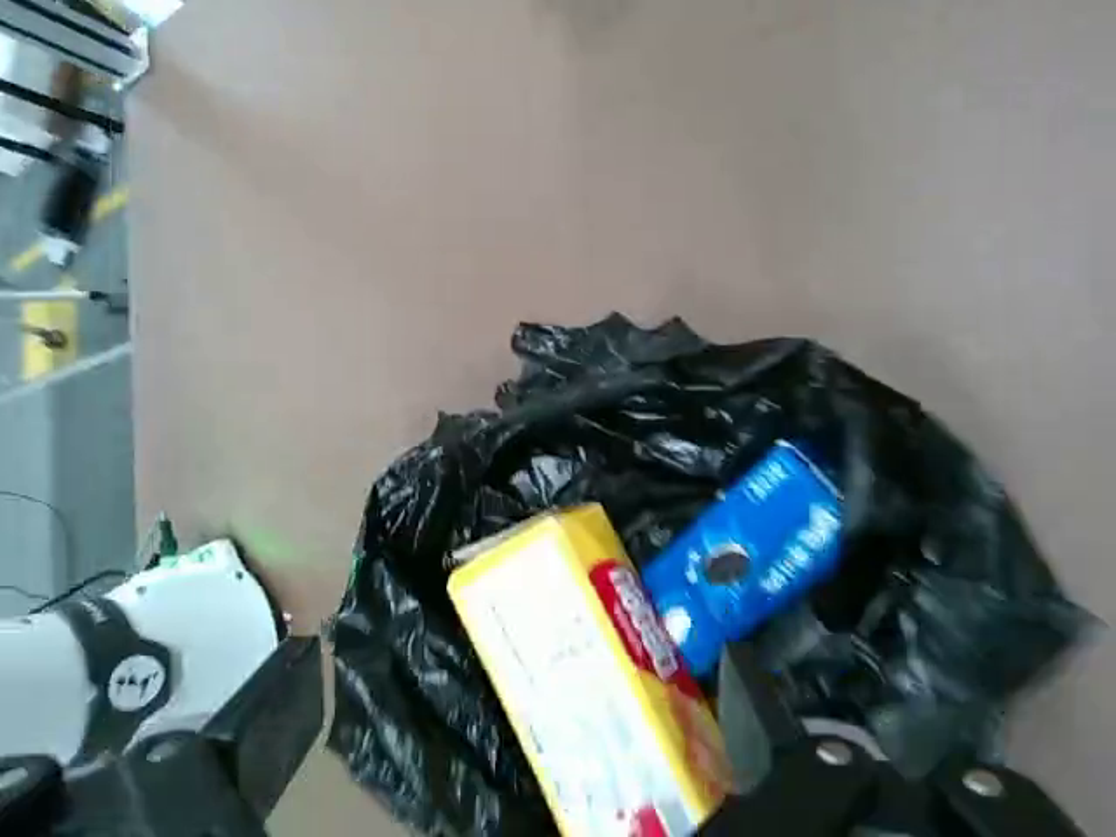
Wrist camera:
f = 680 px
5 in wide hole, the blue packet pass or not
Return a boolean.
true

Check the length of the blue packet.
approximately 4.2 in

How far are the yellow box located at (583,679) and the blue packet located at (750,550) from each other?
approximately 3.9 in

